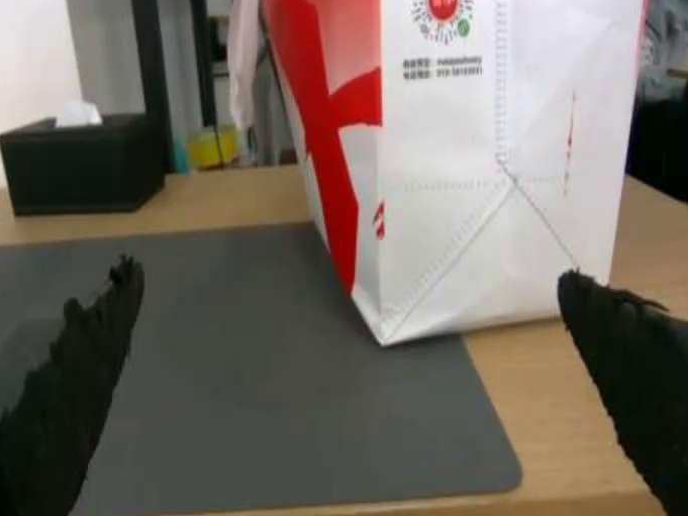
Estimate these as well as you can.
How far does the takeout bag at column 468, row 120 lie from the point of view of this shot in inches?
=> 14.6 in
The spot at pixel column 440, row 31 is how far from the takeout bag at column 468, row 120 in inches?
=> 2.0 in
Let me know the depth of the spot at pixel column 682, row 87. Answer in inches.
=> 77.9 in
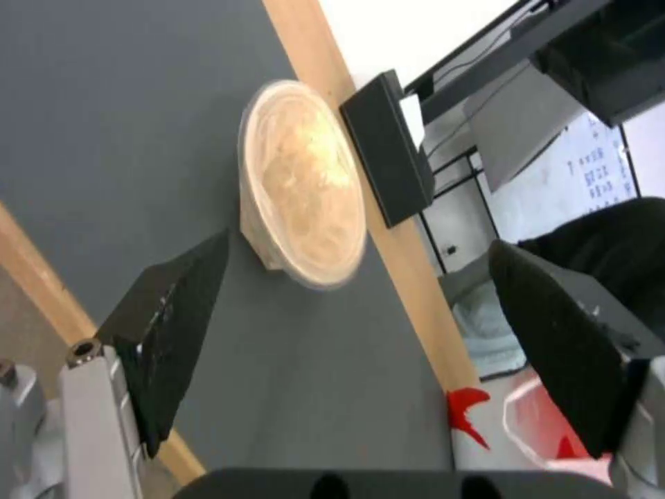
How far does the spot at pixel column 616, row 59 lie from the point of view of this shot in inches?
=> 25.6 in
The bowl at column 305, row 180 is how far from the spot at pixel column 107, row 131 in inches?
=> 7.6 in
Let me know the depth of the bowl at column 305, row 180. Answer in inches.
=> 15.0 in
